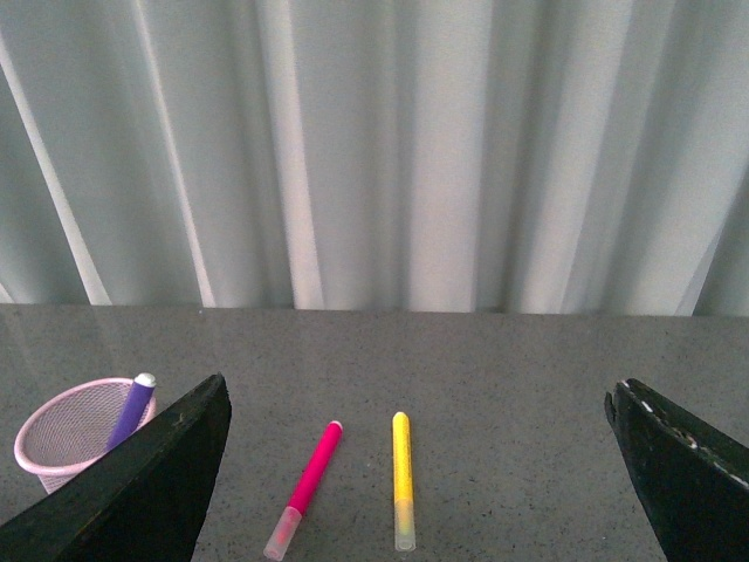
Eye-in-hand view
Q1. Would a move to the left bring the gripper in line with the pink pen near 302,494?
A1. Yes

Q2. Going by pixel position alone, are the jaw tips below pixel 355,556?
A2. No

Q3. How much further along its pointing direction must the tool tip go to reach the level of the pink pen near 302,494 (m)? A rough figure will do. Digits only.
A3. 0.17

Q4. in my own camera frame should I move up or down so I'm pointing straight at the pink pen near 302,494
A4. down

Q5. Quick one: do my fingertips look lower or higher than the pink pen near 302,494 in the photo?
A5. Higher

